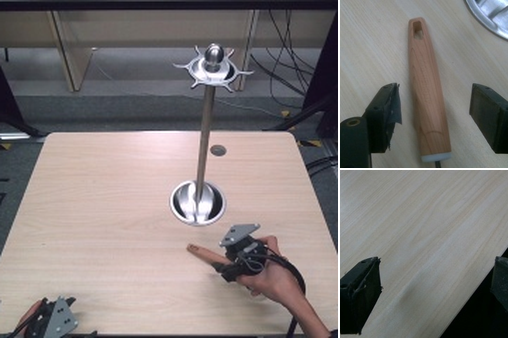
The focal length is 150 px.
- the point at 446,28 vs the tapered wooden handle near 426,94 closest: The tapered wooden handle near 426,94.
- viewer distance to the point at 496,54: 15 cm.
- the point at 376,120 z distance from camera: 7 cm.
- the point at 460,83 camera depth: 14 cm.
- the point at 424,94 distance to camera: 11 cm.
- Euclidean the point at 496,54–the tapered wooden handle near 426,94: 9 cm.
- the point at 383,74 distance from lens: 13 cm.
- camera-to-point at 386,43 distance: 14 cm.
